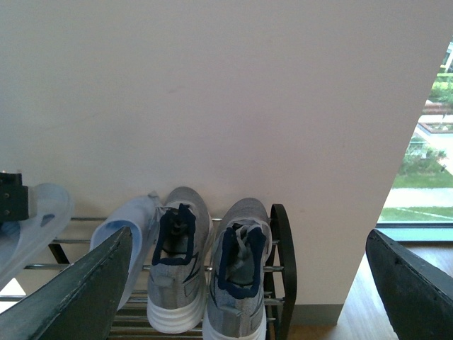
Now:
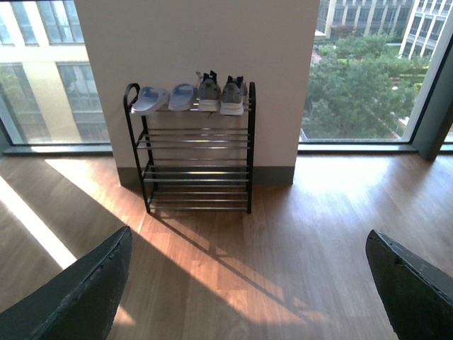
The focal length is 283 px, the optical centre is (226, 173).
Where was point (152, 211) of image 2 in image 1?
hidden
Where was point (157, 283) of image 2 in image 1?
hidden
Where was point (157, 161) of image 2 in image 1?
hidden
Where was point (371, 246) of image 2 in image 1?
on the gripper
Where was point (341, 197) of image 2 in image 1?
hidden
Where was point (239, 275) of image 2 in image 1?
hidden
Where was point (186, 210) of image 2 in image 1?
hidden
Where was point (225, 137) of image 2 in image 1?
hidden
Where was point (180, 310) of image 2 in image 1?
hidden
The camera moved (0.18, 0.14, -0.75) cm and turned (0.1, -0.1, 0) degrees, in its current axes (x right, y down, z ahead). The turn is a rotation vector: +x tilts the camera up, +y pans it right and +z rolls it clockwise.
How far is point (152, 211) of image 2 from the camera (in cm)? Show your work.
In image 1: hidden, so can't triangulate
Estimated depth ~ 123.7 cm
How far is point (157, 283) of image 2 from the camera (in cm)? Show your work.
In image 1: hidden, so can't triangulate
Estimated depth ~ 93.4 cm
